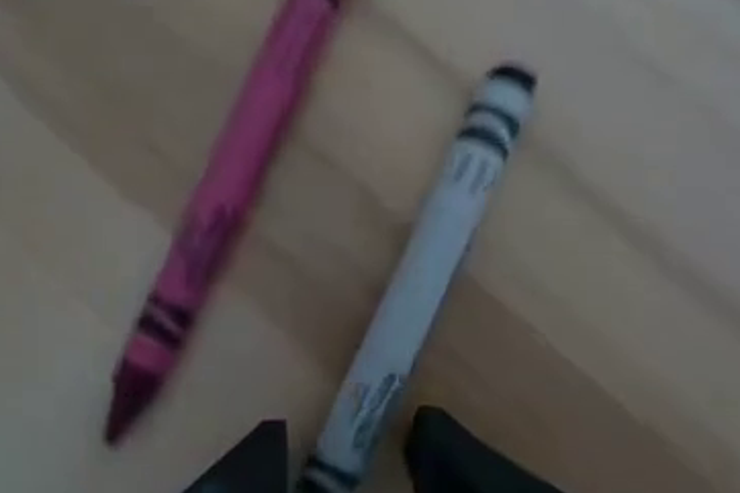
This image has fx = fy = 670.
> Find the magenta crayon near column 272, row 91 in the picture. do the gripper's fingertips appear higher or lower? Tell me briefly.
The gripper's fingertips are lower in the picture.
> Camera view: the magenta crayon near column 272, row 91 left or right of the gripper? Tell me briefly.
Should be left.
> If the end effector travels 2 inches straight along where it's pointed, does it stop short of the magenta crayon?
no
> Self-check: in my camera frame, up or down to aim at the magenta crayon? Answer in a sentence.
Go up to aim at the magenta crayon.
